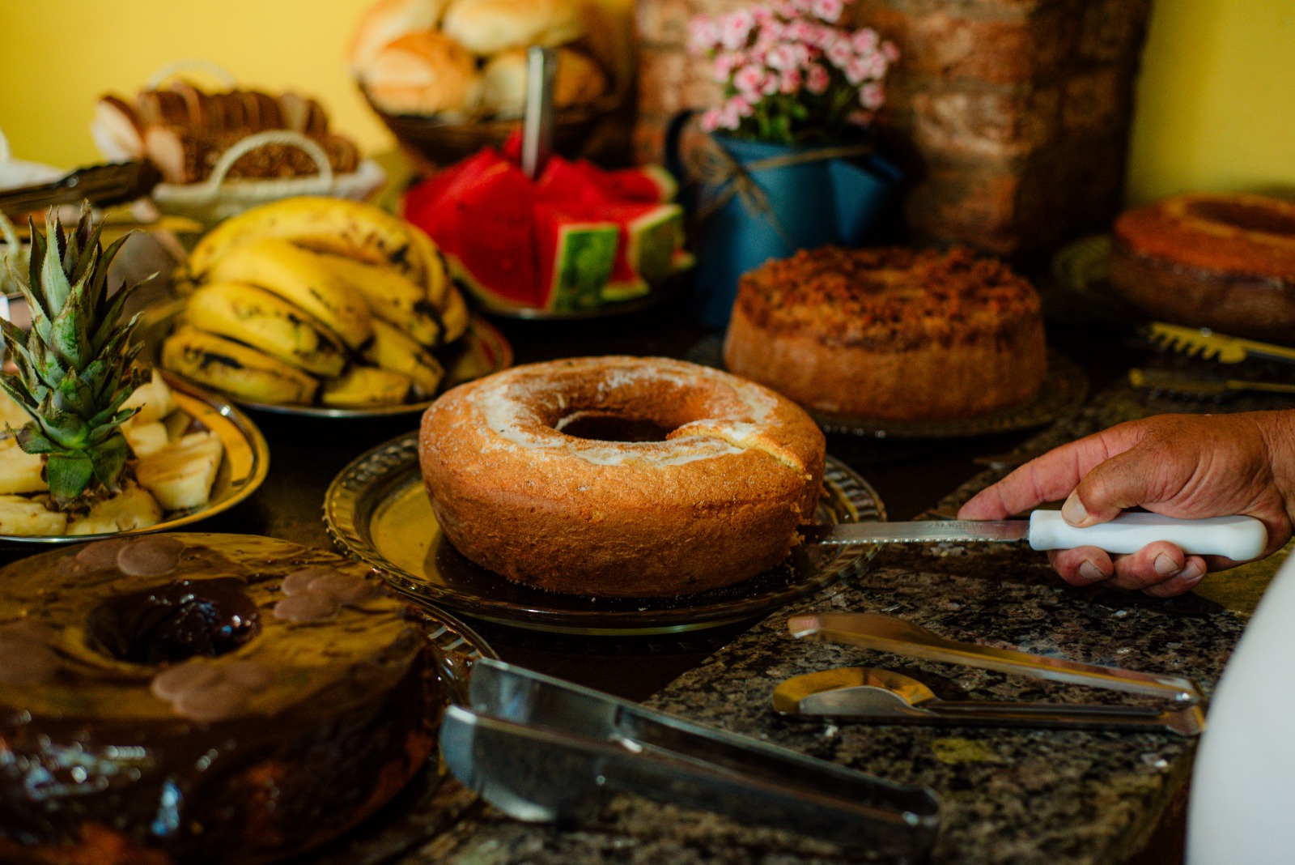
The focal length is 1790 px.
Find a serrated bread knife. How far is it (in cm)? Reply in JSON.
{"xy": [1065, 534], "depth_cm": 104.9}
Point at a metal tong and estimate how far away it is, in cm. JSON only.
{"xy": [932, 709], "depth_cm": 93.9}
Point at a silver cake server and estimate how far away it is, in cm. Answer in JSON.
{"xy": [662, 763], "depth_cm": 82.1}
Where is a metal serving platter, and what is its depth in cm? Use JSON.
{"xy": [476, 592], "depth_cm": 104.6}
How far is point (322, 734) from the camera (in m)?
0.820
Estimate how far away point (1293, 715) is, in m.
0.830
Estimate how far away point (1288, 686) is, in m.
0.834
